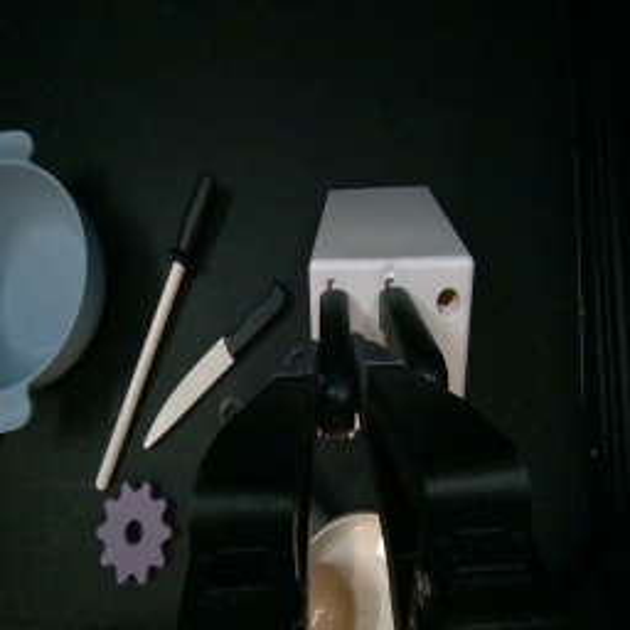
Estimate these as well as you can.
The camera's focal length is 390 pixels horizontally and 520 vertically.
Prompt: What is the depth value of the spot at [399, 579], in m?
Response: It's 0.100m away.

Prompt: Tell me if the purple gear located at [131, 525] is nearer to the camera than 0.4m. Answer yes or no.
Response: yes

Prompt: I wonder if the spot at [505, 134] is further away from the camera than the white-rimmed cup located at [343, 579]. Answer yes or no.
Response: yes

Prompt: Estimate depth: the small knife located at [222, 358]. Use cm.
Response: Roughly 29.1cm.

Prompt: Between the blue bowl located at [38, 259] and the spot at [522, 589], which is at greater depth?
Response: The blue bowl located at [38, 259] is the more distant one.

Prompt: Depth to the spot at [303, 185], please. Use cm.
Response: Its depth is about 31.4cm.

